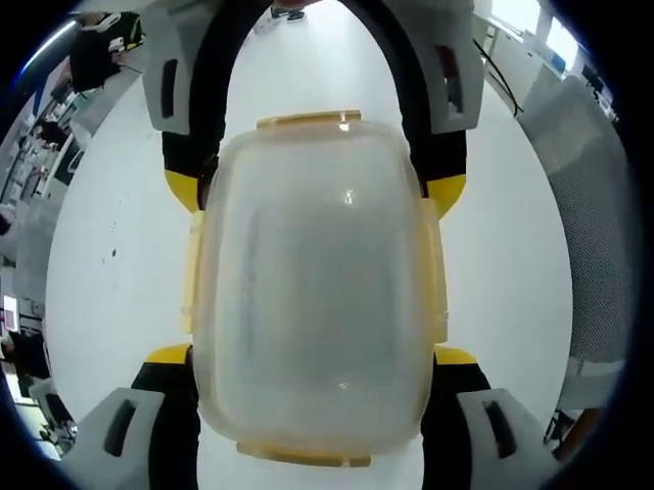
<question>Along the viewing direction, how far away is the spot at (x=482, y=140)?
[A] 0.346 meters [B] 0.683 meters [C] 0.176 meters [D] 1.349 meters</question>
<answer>C</answer>
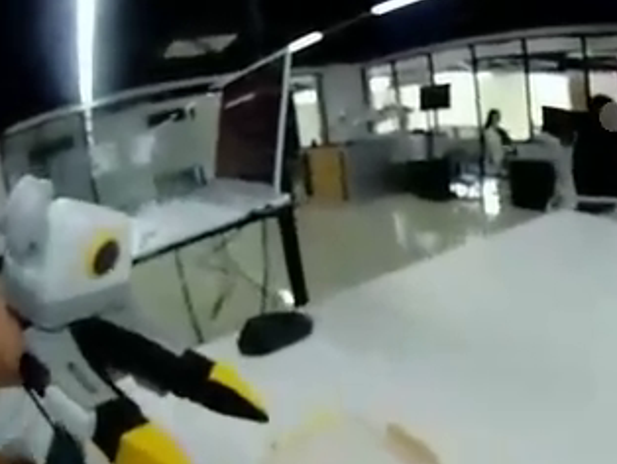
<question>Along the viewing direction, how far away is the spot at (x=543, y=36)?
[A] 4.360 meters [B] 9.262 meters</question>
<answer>A</answer>
